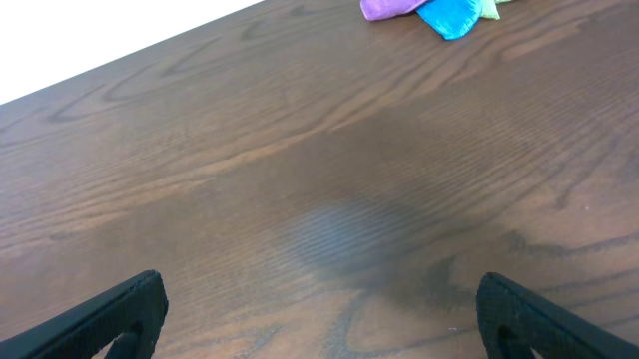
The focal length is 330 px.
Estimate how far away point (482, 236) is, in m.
0.28
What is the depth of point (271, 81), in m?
0.45
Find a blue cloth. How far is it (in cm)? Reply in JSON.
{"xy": [451, 15], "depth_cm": 42.4}
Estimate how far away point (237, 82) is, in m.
0.46
